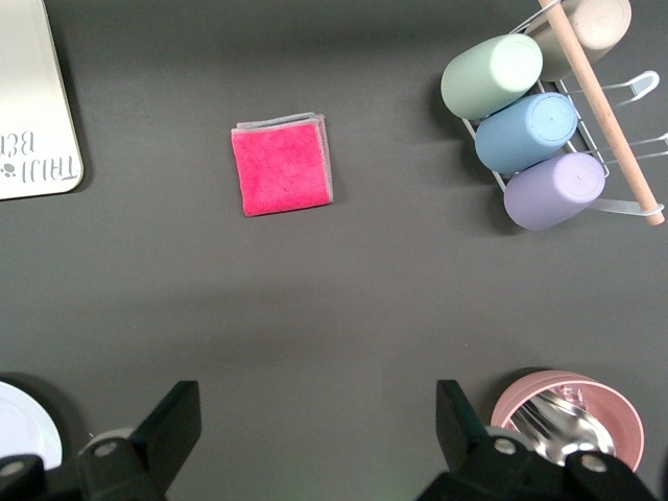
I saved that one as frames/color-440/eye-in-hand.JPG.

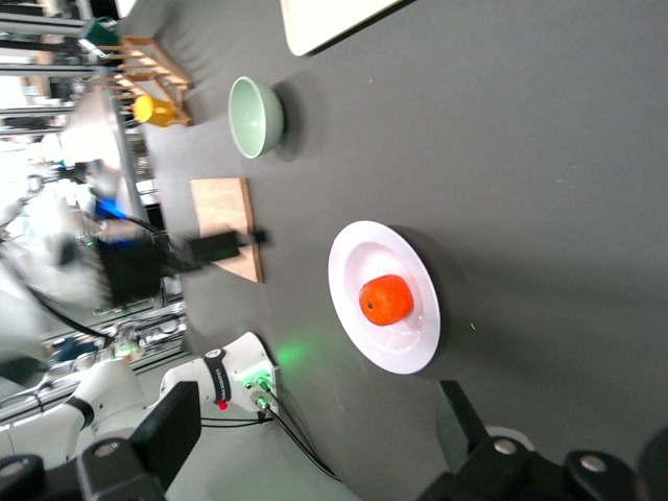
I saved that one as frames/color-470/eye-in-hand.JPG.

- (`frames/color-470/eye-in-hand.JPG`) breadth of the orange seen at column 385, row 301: 69 millimetres
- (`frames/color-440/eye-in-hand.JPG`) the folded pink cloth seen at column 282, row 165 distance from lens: 537 millimetres
